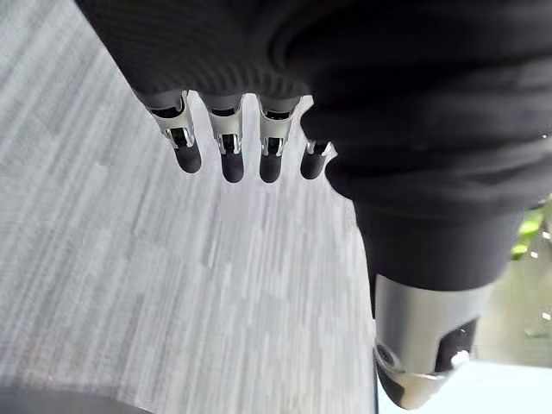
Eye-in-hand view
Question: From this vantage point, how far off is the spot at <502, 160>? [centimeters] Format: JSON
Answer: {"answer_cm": 9.1}

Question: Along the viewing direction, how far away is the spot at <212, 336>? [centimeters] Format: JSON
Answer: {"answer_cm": 77.2}

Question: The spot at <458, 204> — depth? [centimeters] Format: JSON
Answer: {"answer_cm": 10.1}

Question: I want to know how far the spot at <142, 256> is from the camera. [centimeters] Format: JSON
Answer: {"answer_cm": 62.8}

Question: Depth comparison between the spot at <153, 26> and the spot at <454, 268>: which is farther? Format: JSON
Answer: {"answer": "spot at <454, 268>"}

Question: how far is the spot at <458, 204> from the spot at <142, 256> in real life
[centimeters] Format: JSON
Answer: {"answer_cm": 67.3}

